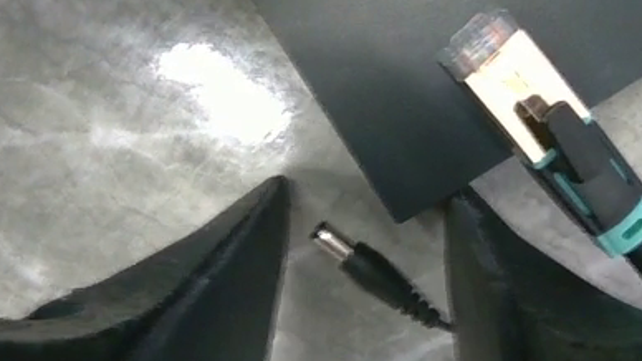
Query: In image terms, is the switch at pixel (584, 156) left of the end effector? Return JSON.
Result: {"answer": false}
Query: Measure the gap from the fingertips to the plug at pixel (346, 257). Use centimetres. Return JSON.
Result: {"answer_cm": 1.6}
